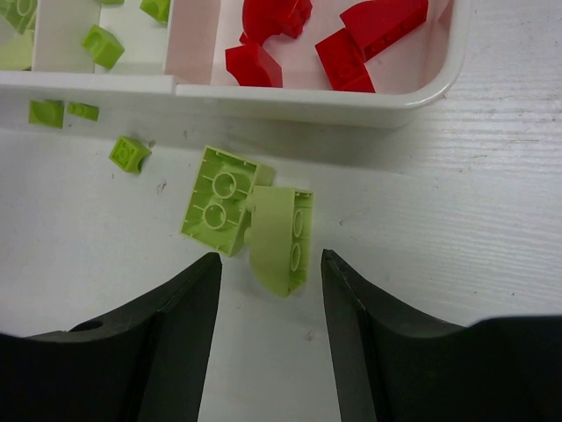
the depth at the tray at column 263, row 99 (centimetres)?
About 11.9 centimetres.
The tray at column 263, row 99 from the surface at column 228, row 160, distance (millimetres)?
About 56 millimetres apart.
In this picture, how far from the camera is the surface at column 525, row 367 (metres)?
The camera is 0.031 metres from the surface at column 525, row 367.
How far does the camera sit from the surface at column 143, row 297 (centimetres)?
Roughly 9.5 centimetres.
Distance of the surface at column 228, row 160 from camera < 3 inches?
No
